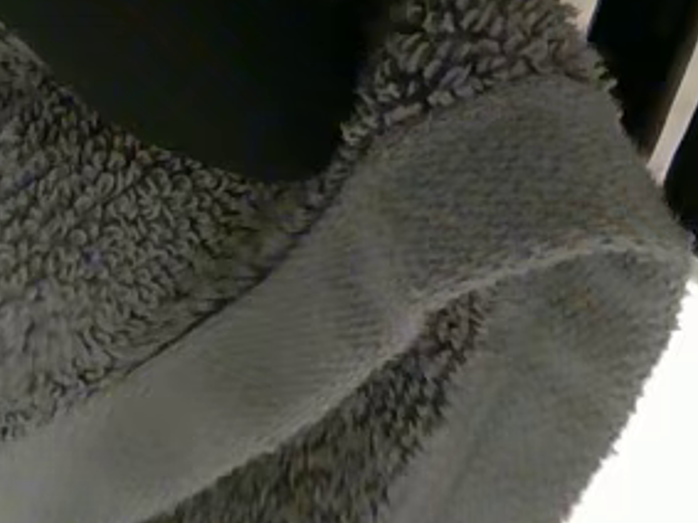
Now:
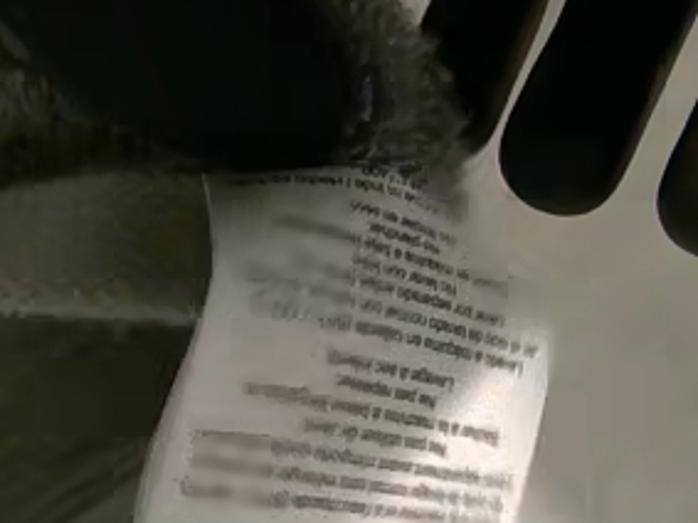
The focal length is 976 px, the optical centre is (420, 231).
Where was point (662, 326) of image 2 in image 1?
out of view
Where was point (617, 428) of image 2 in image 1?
out of view
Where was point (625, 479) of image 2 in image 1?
out of view
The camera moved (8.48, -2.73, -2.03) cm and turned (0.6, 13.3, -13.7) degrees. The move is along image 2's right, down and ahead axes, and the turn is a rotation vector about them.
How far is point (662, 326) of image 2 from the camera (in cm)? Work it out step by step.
In image 1: out of view, so can't triangulate
Estimated depth ≈ 59.9 cm
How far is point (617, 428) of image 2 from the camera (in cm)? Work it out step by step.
In image 1: out of view, so can't triangulate
Estimated depth ≈ 61.4 cm
